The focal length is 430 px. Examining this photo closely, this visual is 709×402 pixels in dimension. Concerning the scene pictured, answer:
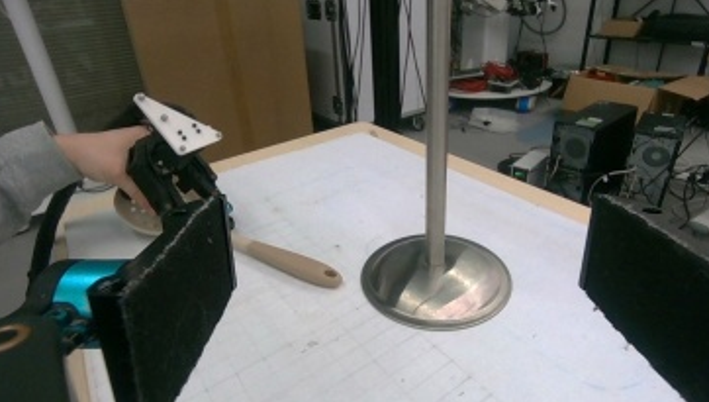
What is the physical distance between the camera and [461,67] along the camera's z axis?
3.439m

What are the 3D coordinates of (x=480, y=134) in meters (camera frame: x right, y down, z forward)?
(0.841, -0.444, 2.815)

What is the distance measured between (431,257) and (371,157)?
32.5 centimetres

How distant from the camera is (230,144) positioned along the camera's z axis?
7.147 ft

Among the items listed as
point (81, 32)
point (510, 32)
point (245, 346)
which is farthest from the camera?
point (510, 32)

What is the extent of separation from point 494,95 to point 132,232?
9.660 ft

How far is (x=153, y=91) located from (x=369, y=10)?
1018mm

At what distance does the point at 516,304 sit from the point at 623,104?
187.5 centimetres

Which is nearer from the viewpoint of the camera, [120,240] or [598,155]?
[120,240]

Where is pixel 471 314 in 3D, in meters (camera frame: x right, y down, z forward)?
(0.103, 0.100, 0.372)

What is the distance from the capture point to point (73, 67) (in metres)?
2.599

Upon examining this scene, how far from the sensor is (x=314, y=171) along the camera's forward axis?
0.679 meters

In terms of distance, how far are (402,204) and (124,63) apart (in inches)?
110.60

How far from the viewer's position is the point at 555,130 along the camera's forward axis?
1.740m

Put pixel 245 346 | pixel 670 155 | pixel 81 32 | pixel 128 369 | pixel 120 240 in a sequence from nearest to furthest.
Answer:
pixel 128 369
pixel 245 346
pixel 120 240
pixel 670 155
pixel 81 32

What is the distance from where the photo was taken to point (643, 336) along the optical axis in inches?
3.07

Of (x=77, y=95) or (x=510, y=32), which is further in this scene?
(x=510, y=32)

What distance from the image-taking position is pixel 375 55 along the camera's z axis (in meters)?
1.604

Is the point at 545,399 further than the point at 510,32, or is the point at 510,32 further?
the point at 510,32

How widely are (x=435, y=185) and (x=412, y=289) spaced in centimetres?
10.4

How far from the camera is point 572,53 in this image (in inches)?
131.79

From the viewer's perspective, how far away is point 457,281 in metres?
0.410

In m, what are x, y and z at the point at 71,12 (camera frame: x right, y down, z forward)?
(-1.665, -1.109, 2.513)
